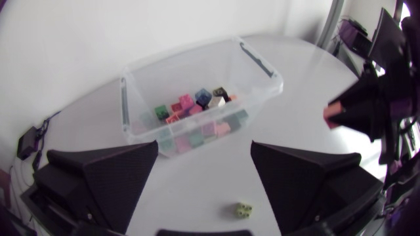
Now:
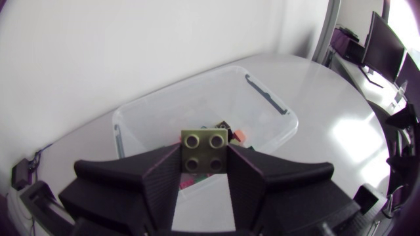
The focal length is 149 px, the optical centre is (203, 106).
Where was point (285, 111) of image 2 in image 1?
[272, 73]
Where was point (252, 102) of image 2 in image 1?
[246, 68]
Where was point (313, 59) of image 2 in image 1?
[318, 45]
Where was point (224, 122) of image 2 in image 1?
[221, 88]
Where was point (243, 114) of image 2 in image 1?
[238, 80]
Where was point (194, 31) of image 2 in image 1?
[200, 7]
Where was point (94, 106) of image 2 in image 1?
[104, 73]
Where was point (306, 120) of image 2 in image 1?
[303, 98]
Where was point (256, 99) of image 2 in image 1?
[250, 65]
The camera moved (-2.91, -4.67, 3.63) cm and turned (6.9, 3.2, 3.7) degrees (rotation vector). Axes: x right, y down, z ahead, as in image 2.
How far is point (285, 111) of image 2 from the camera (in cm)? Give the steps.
Same point in image 1: (272, 73)
Lens distortion: too large to triangulate
Estimated depth ≈ 23.6 cm
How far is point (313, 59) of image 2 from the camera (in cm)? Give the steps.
Same point in image 1: (318, 45)
Lens distortion: too large to triangulate
Estimated depth ≈ 72.0 cm
